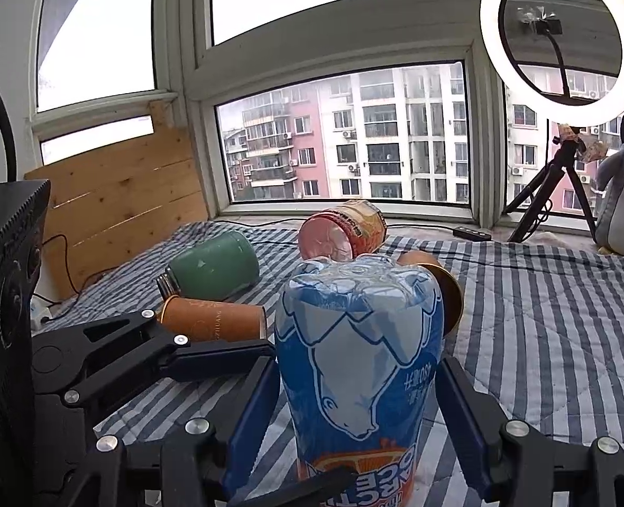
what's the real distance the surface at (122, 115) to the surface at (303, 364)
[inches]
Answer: 32.7 inches
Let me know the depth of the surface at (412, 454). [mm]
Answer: 118 millimetres
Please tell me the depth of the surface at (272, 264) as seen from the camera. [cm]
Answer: 48.7 centimetres
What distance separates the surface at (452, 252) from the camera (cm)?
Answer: 43.0 centimetres
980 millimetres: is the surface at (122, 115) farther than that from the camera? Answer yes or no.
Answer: no
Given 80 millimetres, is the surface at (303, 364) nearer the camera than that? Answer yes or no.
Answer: no
